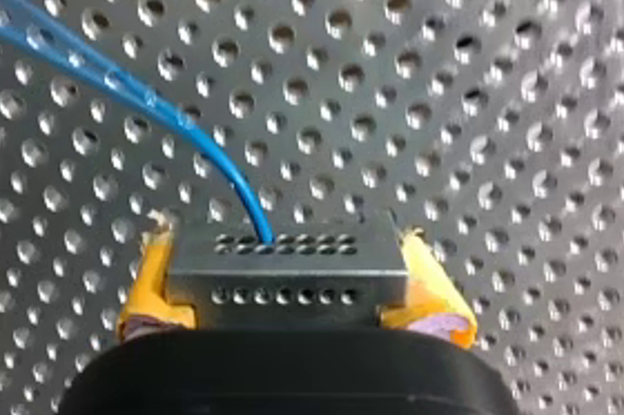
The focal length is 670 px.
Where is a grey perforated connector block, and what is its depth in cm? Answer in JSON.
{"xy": [315, 280], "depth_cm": 11.2}
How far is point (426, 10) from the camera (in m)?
0.224
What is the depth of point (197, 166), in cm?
25.2
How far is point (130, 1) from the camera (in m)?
0.225
